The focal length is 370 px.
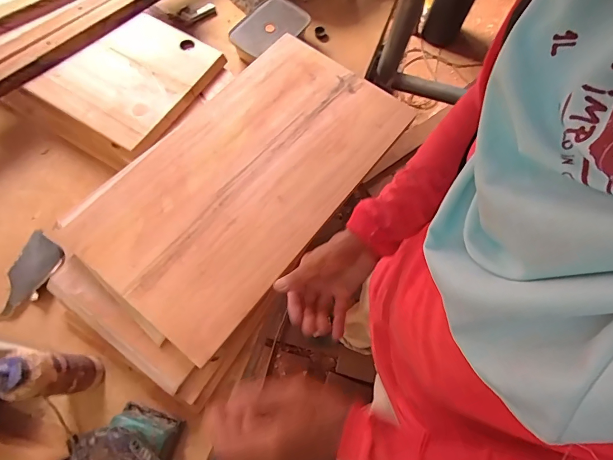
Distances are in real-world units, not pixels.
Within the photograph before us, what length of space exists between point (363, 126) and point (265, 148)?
199 millimetres

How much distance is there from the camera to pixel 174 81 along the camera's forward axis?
0.825 metres

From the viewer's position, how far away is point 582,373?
17.9 cm

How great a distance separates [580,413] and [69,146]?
0.931 m

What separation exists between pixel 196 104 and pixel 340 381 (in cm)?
101.7

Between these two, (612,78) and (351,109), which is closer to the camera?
(612,78)

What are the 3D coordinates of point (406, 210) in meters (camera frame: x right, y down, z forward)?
(0.127, -0.025, 0.471)

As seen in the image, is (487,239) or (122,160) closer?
(487,239)

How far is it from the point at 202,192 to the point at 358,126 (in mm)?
330

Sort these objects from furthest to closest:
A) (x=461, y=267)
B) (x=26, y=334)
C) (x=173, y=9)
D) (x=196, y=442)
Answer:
(x=173, y=9)
(x=26, y=334)
(x=196, y=442)
(x=461, y=267)

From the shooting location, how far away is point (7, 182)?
0.769 metres

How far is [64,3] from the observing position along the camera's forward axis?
2.791 feet

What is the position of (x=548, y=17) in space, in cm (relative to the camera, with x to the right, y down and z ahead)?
(13.4, -11.7, 20.4)

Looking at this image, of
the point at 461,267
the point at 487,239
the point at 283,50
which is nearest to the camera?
the point at 487,239

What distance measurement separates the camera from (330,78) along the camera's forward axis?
779 millimetres

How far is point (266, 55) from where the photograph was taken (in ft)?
2.613

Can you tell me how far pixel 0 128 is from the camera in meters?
0.843

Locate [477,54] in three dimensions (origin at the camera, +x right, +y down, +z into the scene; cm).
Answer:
(84.6, -86.8, 182.8)

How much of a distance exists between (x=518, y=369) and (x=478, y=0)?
2.039 m

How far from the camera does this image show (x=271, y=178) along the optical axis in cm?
68.9

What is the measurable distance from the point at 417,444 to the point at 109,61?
903mm

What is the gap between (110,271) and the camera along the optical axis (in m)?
0.612

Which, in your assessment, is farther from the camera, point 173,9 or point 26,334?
point 173,9
